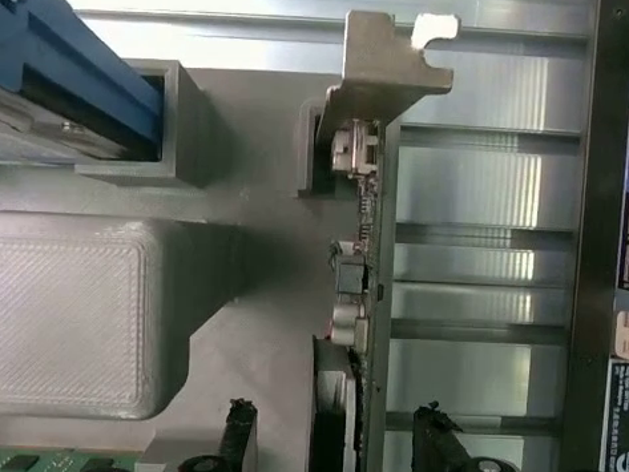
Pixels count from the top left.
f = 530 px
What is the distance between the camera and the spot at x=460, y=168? 21.7 cm
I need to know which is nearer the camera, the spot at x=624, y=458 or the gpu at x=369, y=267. the gpu at x=369, y=267
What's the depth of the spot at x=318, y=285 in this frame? 21.1 cm
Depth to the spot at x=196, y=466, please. 9.9 cm
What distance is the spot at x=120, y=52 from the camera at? 21.6 cm
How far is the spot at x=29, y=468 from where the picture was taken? 19.3 cm
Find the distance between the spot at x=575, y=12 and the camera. 21.6 cm
